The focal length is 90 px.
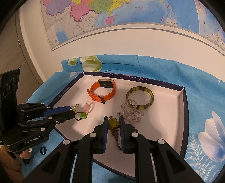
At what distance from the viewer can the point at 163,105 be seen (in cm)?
15.7

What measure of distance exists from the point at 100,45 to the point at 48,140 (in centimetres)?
34.9

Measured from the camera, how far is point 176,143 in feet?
0.318

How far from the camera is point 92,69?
36.2 cm

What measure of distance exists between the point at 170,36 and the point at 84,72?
290 mm

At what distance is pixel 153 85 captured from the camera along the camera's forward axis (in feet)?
0.592

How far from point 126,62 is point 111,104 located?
15.7cm

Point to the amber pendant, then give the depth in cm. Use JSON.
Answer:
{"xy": [113, 123], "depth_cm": 11.7}

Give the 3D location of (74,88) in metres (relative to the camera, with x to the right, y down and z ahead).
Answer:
(-0.119, -0.027, 0.249)

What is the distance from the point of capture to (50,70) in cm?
68.3

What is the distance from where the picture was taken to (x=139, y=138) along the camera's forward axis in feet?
0.236

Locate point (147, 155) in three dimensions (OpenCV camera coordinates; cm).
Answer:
(2.7, 4.4, 5.2)

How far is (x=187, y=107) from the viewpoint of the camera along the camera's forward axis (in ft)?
0.366

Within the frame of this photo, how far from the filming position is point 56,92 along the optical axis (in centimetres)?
26.8

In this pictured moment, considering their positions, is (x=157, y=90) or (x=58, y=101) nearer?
(x=157, y=90)

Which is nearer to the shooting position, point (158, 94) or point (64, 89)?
point (158, 94)

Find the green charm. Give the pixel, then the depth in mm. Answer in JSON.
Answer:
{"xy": [83, 115], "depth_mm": 170}

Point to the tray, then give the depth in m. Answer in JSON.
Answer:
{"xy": [181, 89], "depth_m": 0.147}

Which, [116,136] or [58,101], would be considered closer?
[116,136]

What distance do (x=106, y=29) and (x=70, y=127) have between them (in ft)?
1.015
